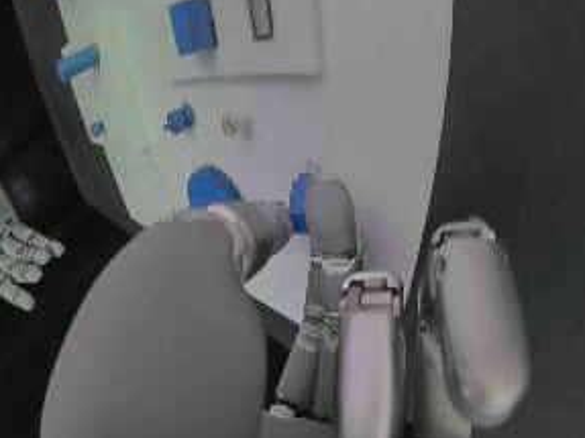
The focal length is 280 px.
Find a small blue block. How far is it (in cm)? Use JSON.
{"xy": [194, 29], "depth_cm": 12.0}
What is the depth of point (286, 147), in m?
0.152
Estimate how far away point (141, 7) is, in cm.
15.5
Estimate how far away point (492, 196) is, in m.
0.093
